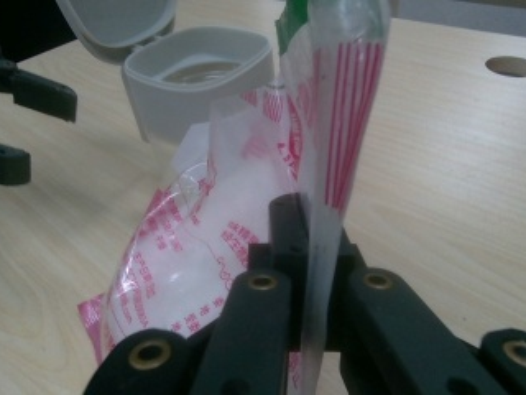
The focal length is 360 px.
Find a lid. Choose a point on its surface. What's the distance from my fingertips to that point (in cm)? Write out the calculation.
Where the fingertips would meet: pixel (292, 218), depth ≈ 11.2 cm
Lid: pixel (115, 25), depth ≈ 20.8 cm
Ahead = object depth − fingertip depth = 20.8 − 11.2 = 9.6 cm
Right of the fingertips ≈ -9.5 cm
Down from the fingertips ≈ -10.7 cm
Distance = √(ahead² + right² + down²) = √(9.6² + (-9.5)² + (-10.7)²) = 17.2 cm
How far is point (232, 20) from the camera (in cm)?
54.1
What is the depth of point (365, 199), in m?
0.252
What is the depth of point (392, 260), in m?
0.214
